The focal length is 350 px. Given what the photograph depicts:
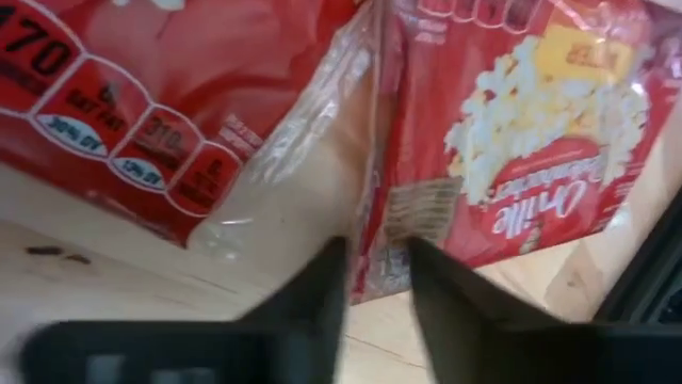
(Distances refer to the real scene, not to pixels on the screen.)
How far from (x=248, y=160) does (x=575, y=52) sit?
0.12 m

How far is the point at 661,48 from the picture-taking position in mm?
139

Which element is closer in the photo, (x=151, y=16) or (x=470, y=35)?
(x=151, y=16)

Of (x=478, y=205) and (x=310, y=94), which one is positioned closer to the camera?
(x=310, y=94)

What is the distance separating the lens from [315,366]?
0.183 ft

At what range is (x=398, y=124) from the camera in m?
0.10

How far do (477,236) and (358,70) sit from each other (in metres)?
0.08

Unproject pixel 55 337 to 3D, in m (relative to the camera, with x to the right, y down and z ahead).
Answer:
(-0.028, 0.014, 0.034)

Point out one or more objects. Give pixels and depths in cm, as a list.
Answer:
- bag (512, 149): 12.2 cm

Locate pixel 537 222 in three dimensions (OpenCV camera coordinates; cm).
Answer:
(8.3, 1.2, 14.4)

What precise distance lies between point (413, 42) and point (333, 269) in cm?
5.9

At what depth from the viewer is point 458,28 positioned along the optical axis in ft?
0.31

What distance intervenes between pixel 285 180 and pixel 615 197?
6.55 inches

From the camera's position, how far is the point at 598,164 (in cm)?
14.8

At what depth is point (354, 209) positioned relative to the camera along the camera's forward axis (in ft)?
0.31

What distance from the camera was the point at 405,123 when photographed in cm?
9.5

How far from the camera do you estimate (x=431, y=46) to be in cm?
9.1

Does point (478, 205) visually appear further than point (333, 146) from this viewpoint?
Yes
